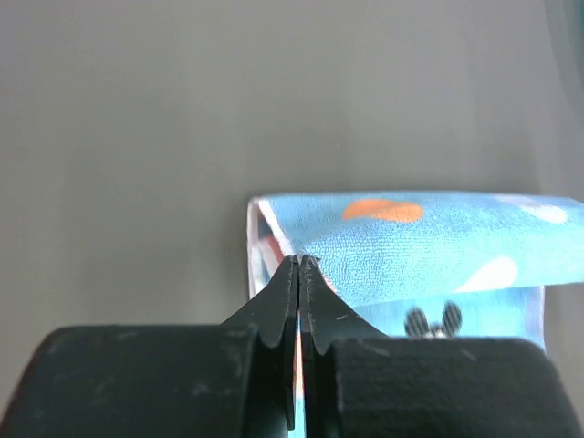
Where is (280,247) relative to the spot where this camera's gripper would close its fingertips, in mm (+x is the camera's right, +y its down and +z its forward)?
(-8, -7, 10)

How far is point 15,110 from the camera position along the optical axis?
0.165 meters

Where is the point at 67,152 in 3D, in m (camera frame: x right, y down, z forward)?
(-0.112, -0.033, 0.172)

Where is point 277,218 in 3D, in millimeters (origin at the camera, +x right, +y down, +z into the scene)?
(-9, 0, 170)

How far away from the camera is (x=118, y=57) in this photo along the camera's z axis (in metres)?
0.187

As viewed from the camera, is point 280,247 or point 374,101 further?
point 374,101

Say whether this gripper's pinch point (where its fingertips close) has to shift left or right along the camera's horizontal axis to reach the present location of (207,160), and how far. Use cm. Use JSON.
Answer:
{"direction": "left", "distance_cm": 5.1}

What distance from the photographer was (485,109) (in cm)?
31.0

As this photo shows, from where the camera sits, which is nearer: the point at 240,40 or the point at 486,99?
the point at 240,40

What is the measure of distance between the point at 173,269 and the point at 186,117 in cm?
8.4

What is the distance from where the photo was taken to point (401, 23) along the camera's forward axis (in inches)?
10.98

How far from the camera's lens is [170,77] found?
0.647 ft

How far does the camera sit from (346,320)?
0.276ft

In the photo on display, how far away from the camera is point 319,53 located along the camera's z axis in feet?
0.794

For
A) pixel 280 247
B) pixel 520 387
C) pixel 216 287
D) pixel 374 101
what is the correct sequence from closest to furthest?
pixel 520 387 < pixel 280 247 < pixel 216 287 < pixel 374 101

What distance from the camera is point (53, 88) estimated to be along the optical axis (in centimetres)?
17.2

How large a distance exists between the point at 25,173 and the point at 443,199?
0.219 metres

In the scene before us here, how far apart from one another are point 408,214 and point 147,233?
0.450 feet

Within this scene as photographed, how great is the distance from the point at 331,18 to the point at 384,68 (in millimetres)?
53

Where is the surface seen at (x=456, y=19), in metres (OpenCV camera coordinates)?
(0.140, -0.175, 0.308)

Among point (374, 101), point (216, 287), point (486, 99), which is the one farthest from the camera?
point (486, 99)

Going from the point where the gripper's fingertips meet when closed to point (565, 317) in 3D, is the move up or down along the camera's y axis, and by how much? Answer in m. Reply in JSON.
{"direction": "down", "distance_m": 0.071}

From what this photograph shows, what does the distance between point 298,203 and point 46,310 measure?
0.127m

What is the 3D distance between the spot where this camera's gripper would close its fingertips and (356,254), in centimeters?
3.2

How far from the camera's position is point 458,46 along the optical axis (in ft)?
0.998

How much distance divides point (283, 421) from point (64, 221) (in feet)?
0.492

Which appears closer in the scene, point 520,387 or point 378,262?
point 520,387
